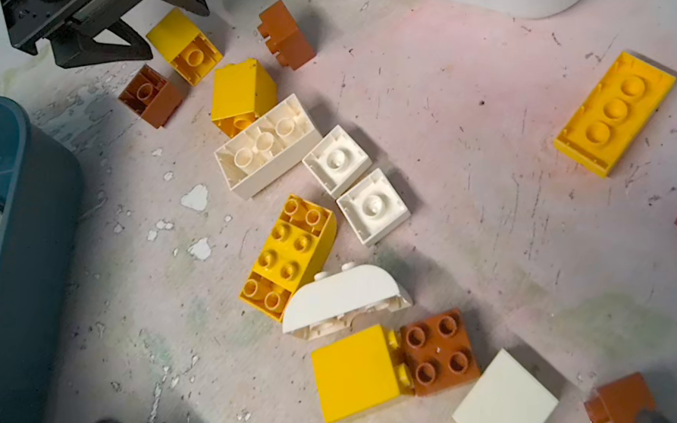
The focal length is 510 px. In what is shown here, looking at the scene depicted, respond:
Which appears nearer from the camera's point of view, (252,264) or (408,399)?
(408,399)

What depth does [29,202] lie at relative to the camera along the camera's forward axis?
1.101ft

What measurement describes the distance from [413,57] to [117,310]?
250 millimetres

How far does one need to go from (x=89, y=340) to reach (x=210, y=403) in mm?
100

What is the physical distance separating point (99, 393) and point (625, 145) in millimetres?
335

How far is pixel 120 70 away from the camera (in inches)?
16.88

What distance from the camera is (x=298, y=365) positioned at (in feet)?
0.987

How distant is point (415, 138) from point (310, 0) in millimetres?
145

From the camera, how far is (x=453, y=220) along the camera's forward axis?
0.294 m

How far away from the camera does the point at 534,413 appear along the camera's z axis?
0.239m

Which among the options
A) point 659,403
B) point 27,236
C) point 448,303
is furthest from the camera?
point 27,236

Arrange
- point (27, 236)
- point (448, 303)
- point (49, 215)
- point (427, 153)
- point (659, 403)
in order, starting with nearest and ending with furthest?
point (659, 403), point (448, 303), point (427, 153), point (27, 236), point (49, 215)

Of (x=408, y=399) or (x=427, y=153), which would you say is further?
(x=427, y=153)

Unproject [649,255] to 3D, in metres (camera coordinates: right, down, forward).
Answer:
(0.157, 0.020, 0.254)

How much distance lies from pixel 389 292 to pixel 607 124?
0.478 ft

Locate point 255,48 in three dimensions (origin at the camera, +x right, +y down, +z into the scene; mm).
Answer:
(-61, -117, 385)

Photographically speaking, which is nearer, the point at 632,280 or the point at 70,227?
the point at 632,280

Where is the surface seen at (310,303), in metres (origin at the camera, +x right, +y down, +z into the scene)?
(-0.013, 0.043, 0.275)

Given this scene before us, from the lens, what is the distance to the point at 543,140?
28.9 cm

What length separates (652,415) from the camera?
21.1cm

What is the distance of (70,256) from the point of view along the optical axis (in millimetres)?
373

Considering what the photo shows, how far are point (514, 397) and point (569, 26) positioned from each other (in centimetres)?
20.6

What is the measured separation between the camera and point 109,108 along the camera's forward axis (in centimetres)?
41.8
